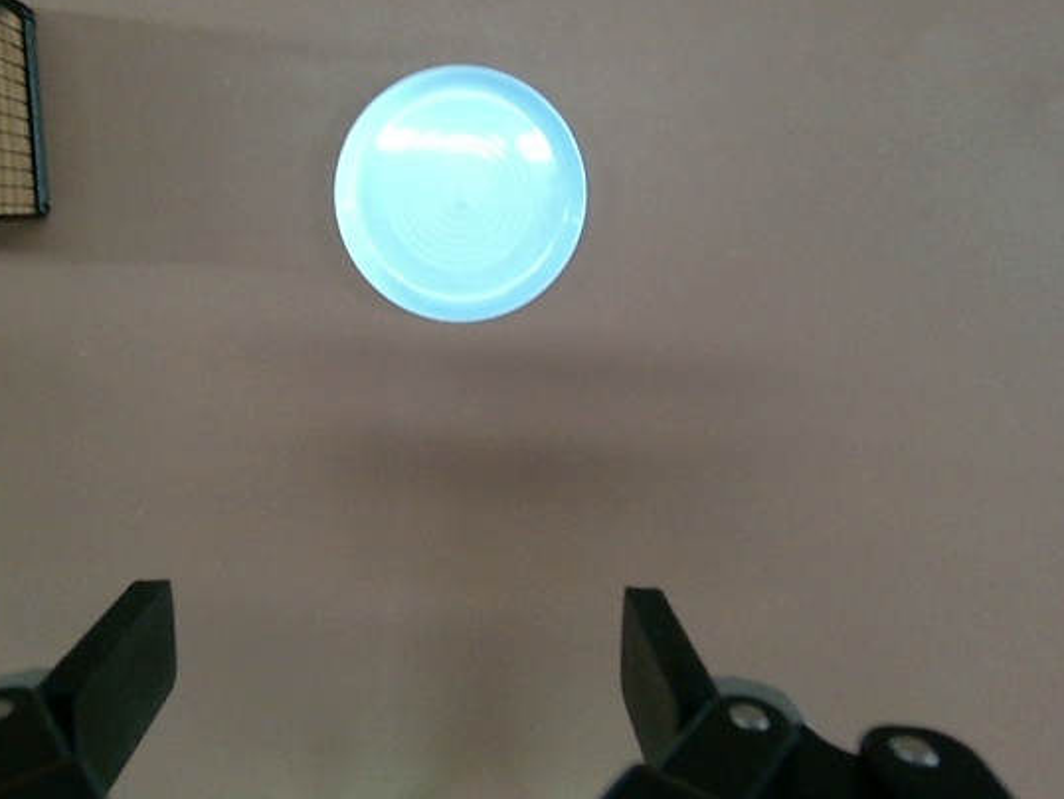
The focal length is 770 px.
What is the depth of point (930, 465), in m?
0.594
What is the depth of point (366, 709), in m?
0.655
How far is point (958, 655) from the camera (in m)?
0.619
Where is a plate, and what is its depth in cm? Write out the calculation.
Pixel: (461, 180)
Endpoints: (460, 66), (460, 321)
Span in pixels = 321 - 66 = 255 px
True span ≈ 18.7 cm
Distance from the camera = focal length · true span / span in pixels = 770 · 18.7 / 255 = 56.5 cm
